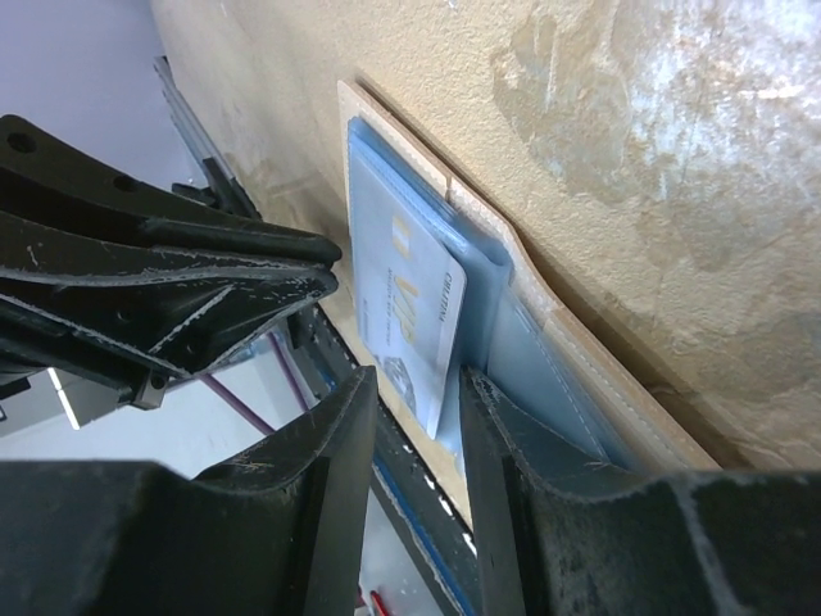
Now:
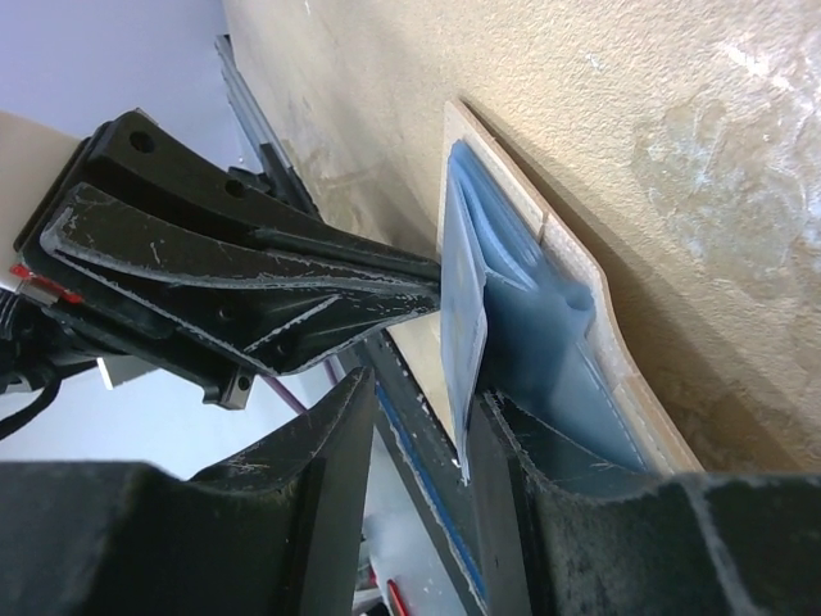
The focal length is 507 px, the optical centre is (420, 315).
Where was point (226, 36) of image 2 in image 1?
[164, 57]
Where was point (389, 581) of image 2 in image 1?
[372, 593]
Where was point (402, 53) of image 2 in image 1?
[303, 36]
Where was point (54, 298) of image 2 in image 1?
out of view
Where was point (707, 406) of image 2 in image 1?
[591, 326]
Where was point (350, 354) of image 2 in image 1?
[306, 358]
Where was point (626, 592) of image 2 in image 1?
on the gripper
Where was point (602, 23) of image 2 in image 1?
out of view
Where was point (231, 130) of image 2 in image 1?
[178, 151]
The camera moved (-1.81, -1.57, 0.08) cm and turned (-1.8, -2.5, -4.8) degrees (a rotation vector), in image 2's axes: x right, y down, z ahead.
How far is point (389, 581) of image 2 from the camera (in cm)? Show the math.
Same point in image 1: (372, 593)
Lens distortion: small
Without the rotation = (372, 593) rotated by (1.8, 2.5, 4.8) degrees = (373, 568)
Parallax in x = 373 - 389 = -16 px
Pixels from centre = 373 - 420 = -47 px
Depth = (focal length * move right - pixels from centre * move ahead) / parallax = (507 * (-1.81) - (-47) * 0.08) / (-16) = (-917.67 - (-3.76)) / (-16) = -913.91 / (-16) = 57.1 cm
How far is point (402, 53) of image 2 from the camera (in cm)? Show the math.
Same point in image 1: (303, 36)
Lens distortion: small
Without the rotation = (303, 36) rotated by (1.8, 2.5, 4.8) degrees = (349, 9)
Parallax in x = 349 - 402 = -53 px
Pixels from centre = 349 - 420 = -71 px
Depth = (focal length * move right - pixels from centre * move ahead) / parallax = (507 * (-1.81) - (-71) * 0.08) / (-53) = (-917.67 - (-5.68)) / (-53) = -911.99 / (-53) = 17.2 cm
